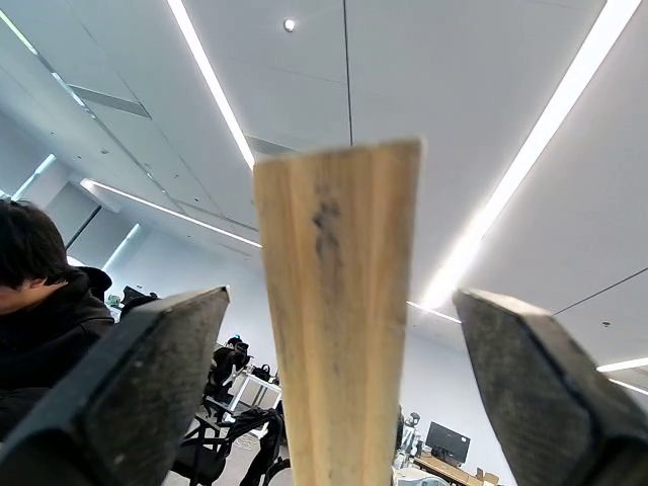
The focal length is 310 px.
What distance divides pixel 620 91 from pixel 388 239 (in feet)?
6.37

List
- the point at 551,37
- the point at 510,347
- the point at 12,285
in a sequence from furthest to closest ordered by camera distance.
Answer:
the point at 551,37
the point at 12,285
the point at 510,347

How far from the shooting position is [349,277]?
3.19 inches

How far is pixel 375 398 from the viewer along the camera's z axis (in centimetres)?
9.1

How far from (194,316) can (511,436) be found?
0.260ft

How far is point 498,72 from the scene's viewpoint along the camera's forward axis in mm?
1467

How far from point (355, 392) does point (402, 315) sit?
0.091 feet

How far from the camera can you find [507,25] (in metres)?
1.30

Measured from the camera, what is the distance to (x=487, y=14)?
129.8 cm

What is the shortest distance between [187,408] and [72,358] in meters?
0.90

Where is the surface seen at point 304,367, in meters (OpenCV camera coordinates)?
(-0.009, 0.030, 0.091)

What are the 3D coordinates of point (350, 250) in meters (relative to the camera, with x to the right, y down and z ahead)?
(0.005, -0.004, 0.079)

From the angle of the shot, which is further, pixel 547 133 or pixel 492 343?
pixel 547 133

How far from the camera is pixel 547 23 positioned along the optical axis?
1247 mm

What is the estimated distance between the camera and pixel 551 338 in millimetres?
62

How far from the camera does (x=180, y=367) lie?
7.2 centimetres

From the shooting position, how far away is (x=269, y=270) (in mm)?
86

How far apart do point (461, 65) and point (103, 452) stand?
189.3 centimetres

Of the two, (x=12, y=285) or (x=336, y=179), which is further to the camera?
(x=12, y=285)

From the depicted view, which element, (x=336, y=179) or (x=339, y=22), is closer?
(x=336, y=179)

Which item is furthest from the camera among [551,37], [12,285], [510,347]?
[551,37]

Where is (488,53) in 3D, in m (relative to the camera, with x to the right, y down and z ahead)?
(0.715, -0.986, 1.415)

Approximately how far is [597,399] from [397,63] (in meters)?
1.91
